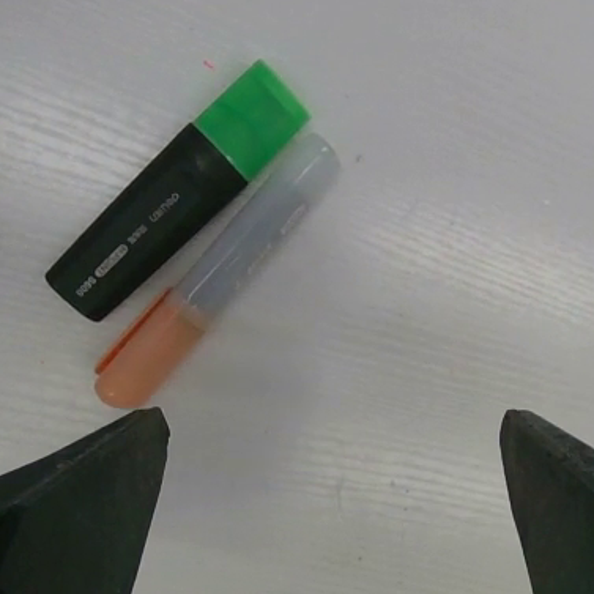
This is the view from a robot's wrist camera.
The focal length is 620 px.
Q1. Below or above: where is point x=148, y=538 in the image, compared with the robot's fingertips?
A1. Point x=148, y=538 appears below the robot's fingertips in the image.

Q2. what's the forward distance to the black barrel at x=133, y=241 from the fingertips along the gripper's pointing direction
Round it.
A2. Estimated 8 centimetres.

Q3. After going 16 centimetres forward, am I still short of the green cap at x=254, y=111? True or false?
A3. false

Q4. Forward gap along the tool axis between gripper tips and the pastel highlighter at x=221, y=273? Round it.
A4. About 7 centimetres, forward only.

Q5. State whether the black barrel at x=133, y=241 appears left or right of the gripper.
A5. That's left.

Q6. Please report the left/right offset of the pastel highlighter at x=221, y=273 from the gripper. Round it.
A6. My estimate is 4 centimetres to the left.

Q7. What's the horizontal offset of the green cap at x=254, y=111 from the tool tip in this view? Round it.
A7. Around 3 centimetres to the left.

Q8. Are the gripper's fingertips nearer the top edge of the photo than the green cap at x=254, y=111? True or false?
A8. False.

